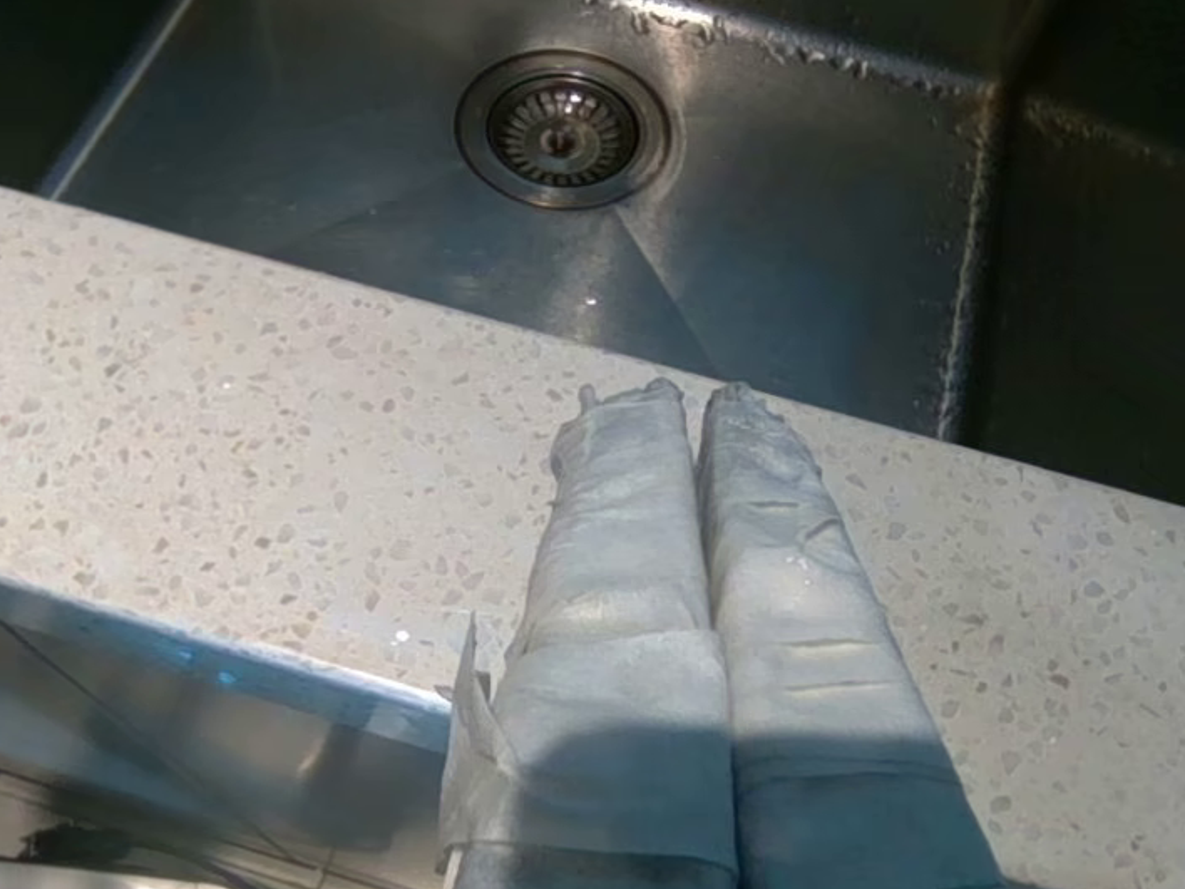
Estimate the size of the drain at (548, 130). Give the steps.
Actual span ≈ 11.7 cm
Opposite edges: (457, 130), (666, 130)
Apparent span = 666 - 457 = 209 px
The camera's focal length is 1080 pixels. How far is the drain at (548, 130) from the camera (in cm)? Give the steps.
Depth = focal length × actual span / apparent span = 1080 × 11.7 / 209 = 60.5 cm
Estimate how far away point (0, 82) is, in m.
0.507
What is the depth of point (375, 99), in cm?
59.7
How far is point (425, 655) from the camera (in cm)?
23.3
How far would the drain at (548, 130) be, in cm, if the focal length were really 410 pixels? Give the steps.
Depth = focal length × actual span / apparent span = 410 × 11.7 / 209 = 23.0 cm
